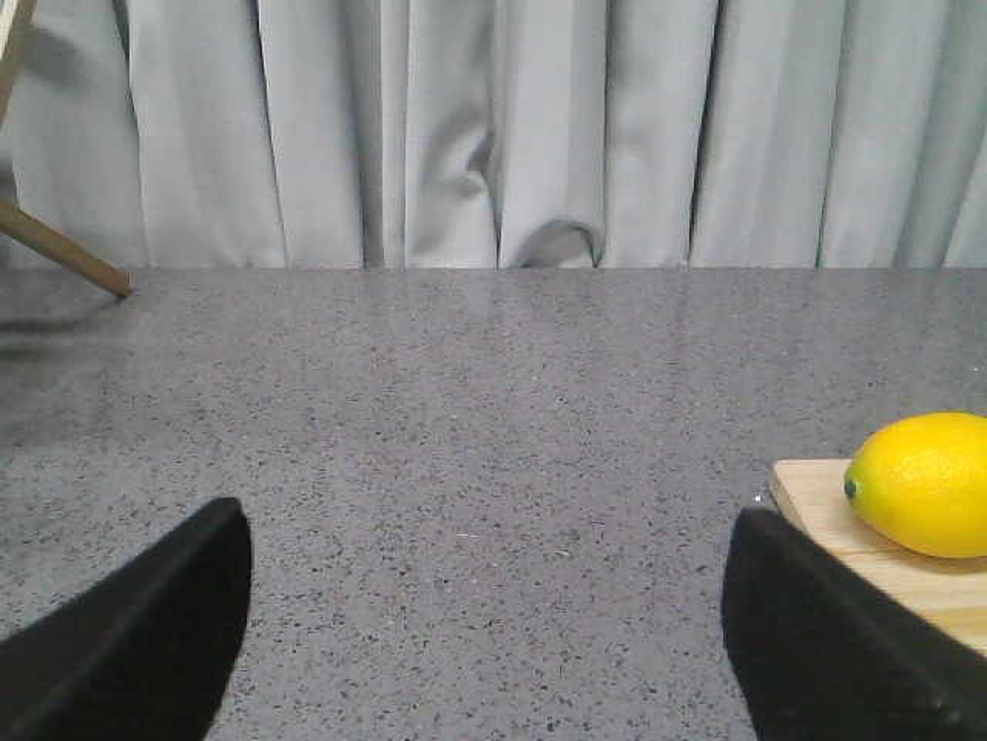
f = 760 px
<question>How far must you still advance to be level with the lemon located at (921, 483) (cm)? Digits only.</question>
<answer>19.3</answer>
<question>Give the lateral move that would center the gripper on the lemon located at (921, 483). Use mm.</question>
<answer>right by 190</answer>
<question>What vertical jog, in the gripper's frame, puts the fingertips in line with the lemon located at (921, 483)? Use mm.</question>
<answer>down by 105</answer>
